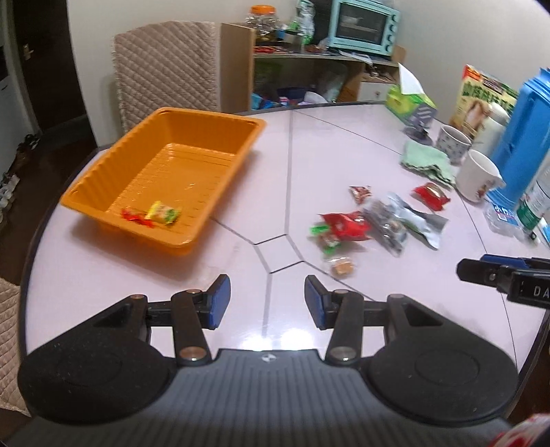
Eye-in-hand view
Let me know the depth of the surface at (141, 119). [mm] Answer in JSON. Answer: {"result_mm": 954}
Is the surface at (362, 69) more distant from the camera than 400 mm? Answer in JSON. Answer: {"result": true}
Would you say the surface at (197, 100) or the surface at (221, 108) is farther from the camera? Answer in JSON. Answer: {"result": "surface at (221, 108)"}
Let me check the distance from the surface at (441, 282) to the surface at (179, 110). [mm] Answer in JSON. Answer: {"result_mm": 514}
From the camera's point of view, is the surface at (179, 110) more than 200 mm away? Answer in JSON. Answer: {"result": true}
